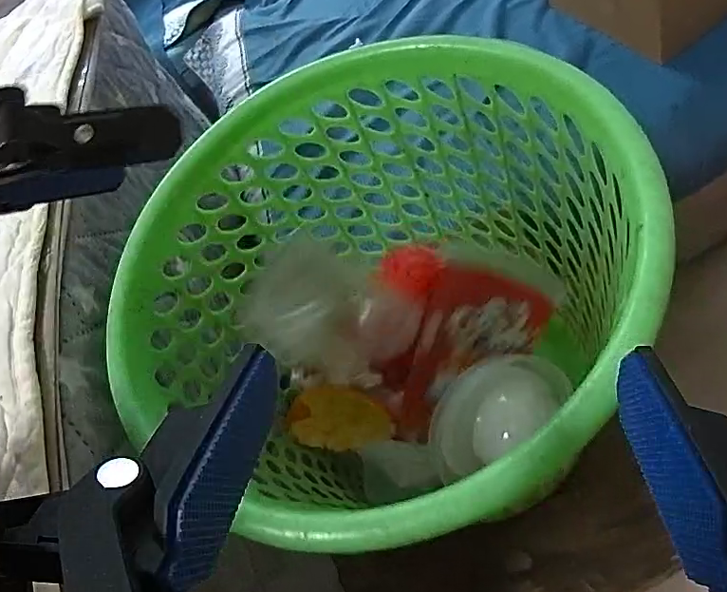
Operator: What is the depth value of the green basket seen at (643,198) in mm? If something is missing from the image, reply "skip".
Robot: around 206 millimeters
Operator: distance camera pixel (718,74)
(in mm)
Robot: around 552 millimeters
